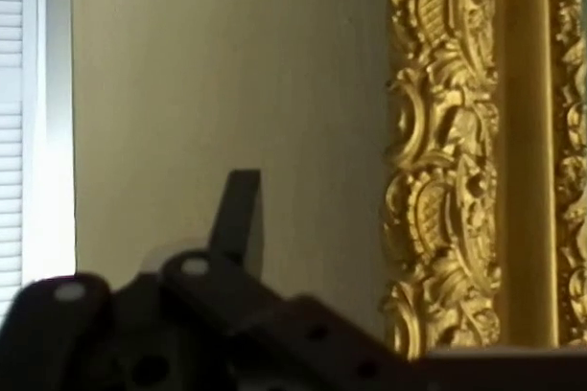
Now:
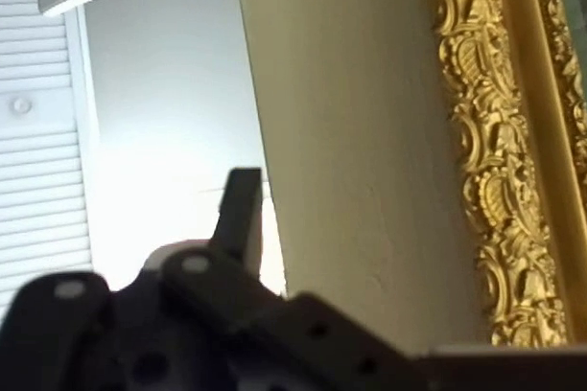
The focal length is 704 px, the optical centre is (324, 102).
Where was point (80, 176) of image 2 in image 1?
[19, 163]
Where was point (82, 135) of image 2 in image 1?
[27, 119]
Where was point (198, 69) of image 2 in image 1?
hidden
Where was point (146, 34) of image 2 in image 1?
hidden
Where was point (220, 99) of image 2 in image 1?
hidden
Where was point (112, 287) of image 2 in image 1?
on the gripper
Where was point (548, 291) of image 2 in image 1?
out of view
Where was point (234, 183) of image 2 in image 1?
on the gripper
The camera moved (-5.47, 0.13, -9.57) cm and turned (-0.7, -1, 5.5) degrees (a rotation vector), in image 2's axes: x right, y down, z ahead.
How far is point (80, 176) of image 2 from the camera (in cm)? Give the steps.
Match in image 1: (19, 163)
Lens distortion: small
Without the rotation = (19, 163) rotated by (0.7, 1, -5.5) degrees = (41, 182)
Disparity in x = 41 - 80 = -39 px
Pixels from centre = 41 - 324 = -283 px
Depth = (focal length · move right - pixels from centre · move ahead) / disparity = (704 · (-5.47) - (-283) · (-9.57)) / (-39) = (-3850.88 - 2708.31) / (-39) = -6559.19 / (-39) = 168.2 cm
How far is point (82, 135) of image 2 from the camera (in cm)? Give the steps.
Match in image 1: (27, 119)
Lens distortion: small
Without the rotation = (27, 119) rotated by (0.7, 1, -5.5) degrees = (44, 138)
Disparity in x = 44 - 82 = -38 px
Pixels from centre = 44 - 324 = -280 px
Depth = (focal length · move right - pixels from centre · move ahead) / disparity = (704 · (-5.47) - (-280) · (-9.57)) / (-38) = (-3850.88 - 2679.6) / (-38) = -6530.48 / (-38) = 171.9 cm
